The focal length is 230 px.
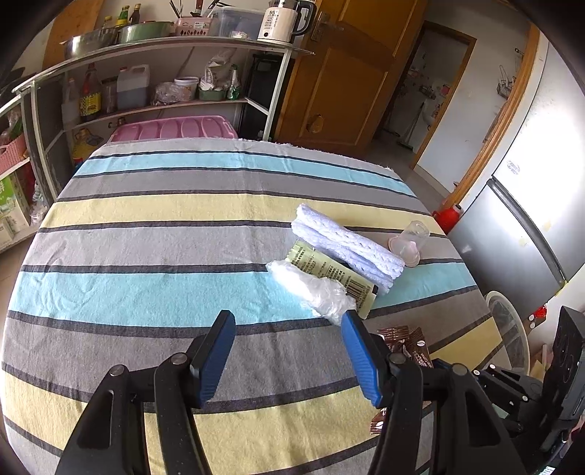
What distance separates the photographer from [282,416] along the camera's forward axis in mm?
113

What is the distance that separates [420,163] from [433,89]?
163.7cm

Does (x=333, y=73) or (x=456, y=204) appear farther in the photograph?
(x=456, y=204)

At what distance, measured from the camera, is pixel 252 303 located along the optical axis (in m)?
0.160

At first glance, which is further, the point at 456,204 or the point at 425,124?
the point at 425,124

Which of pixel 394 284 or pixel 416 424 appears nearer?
pixel 416 424

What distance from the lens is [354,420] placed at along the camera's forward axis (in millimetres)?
119

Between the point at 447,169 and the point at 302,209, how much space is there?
2502 millimetres

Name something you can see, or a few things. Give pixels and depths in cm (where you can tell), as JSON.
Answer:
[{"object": "crumpled clear plastic wrap", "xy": [314, 289]}, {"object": "yellow-green printed wrapper", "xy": [329, 270], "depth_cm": 18.1}, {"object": "white foam net sleeve", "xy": [347, 241]}, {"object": "upturned clear cup", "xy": [410, 241]}]

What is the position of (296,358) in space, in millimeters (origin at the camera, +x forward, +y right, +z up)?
(142, 5, -70)

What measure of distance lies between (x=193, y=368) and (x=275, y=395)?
0.075 m

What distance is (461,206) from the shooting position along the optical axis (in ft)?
3.231

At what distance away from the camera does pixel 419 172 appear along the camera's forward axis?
213.8cm

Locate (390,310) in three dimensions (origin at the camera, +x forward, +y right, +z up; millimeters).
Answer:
(188, 93, -51)

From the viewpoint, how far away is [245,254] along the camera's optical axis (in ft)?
0.612

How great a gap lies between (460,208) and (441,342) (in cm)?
113.4

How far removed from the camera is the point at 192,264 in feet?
0.546

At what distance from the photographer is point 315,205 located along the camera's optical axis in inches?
10.20
